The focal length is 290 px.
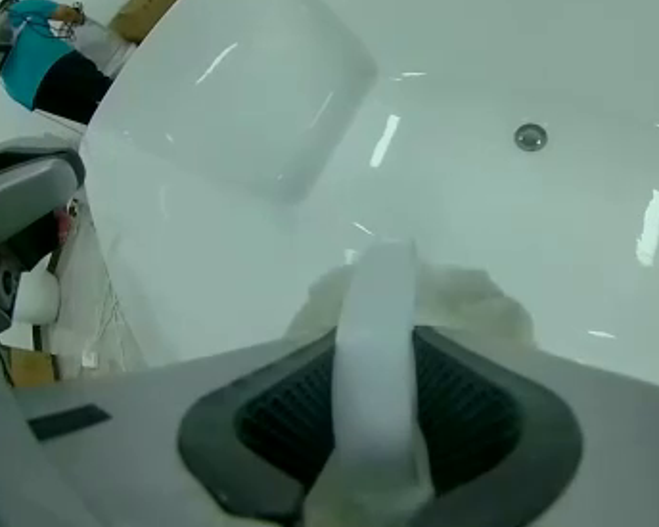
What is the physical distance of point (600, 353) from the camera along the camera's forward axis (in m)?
0.344

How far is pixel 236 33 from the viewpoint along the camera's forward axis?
21.82 inches

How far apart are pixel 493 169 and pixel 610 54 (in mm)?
308

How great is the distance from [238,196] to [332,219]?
0.799ft

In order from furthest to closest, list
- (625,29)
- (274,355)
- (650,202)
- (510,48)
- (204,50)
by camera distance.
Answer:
1. (204,50)
2. (510,48)
3. (650,202)
4. (625,29)
5. (274,355)

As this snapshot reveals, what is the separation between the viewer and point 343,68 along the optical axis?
2.172ft

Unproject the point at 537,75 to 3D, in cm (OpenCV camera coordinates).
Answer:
(40.2, -35.2, 38.9)

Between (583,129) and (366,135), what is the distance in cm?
48.6

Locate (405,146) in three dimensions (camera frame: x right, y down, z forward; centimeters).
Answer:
(16.4, -25.5, 58.7)

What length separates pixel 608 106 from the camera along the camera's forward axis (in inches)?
13.16

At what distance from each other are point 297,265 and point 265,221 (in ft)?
0.453

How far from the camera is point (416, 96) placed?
592 mm

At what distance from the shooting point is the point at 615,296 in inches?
13.34

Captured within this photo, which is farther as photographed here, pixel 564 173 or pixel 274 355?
pixel 564 173

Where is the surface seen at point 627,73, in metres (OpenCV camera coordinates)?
(0.501, -0.294, 0.257)

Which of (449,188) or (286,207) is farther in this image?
(286,207)

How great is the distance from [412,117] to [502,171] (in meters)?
0.251

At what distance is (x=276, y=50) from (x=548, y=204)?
0.716 metres

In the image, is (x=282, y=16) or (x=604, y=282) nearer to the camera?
(x=604, y=282)

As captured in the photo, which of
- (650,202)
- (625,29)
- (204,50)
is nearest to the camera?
(625,29)

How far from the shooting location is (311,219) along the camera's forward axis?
0.679m

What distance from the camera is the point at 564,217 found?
1.304 ft

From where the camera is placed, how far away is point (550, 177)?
0.415 metres
